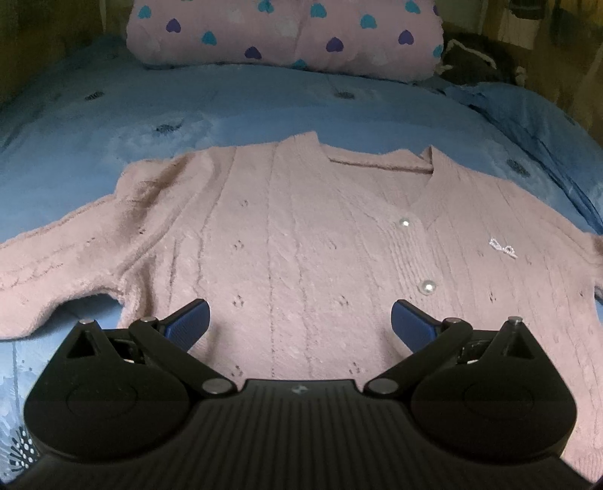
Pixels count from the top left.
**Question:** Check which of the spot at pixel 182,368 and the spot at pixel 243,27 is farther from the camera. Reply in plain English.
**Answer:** That would be the spot at pixel 243,27.

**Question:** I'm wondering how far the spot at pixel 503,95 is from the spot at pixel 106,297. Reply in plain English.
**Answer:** Roughly 91.4 cm.

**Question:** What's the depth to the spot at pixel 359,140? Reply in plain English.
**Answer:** Approximately 35.5 cm.

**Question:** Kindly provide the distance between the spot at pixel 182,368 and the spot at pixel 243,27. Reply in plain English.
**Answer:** It comes to 69.6 cm.

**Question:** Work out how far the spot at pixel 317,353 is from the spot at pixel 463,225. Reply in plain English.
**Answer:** roughly 19.5 cm

